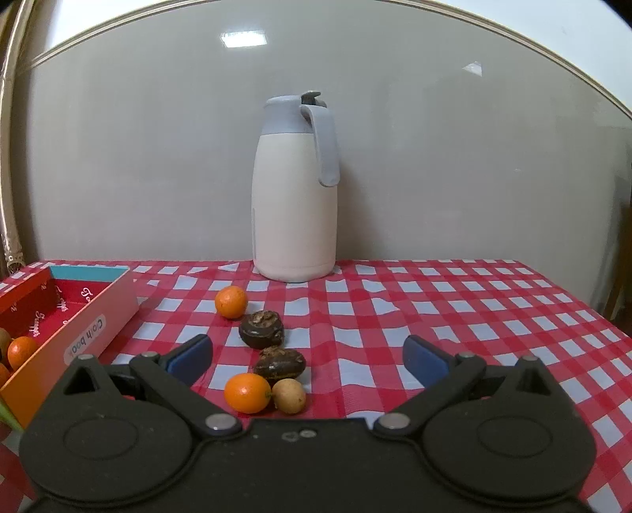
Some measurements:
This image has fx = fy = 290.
Depth comparison between the surface at (313,411) and the surface at (156,118): which is farther? Answer: The surface at (156,118).
In the actual world, the surface at (313,411) is how far from the surface at (304,299)? Answer: Roughly 0.180 metres.
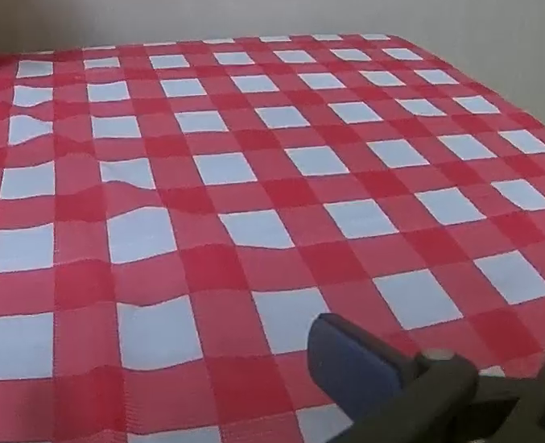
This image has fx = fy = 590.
Depth comparison between the surface at (239,370) and the surface at (371,57): which is farther? Answer: The surface at (371,57).
In the actual world, the surface at (144,316) is how far from the surface at (531,197)? Answer: Roughly 0.235 metres.
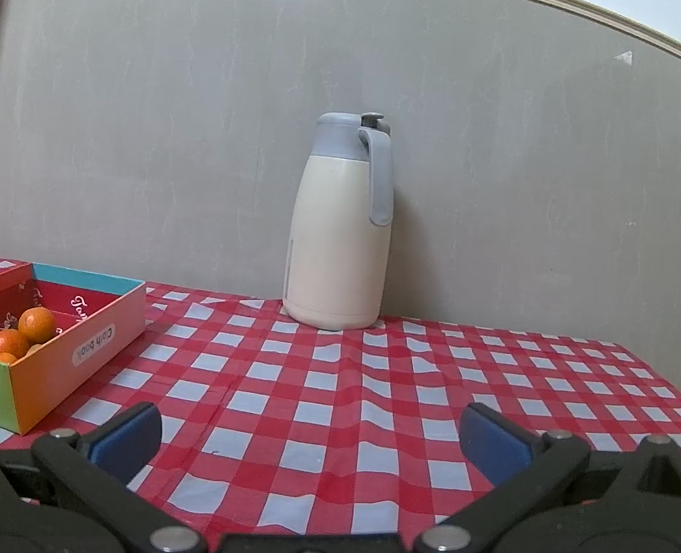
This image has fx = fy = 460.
Depth comparison between the surface at (535,479) and the surface at (447,315): which is farther? Answer: The surface at (447,315).
In the actual world, the surface at (91,240) is how far from the surface at (608,286)? Answer: Roughly 0.878 metres.
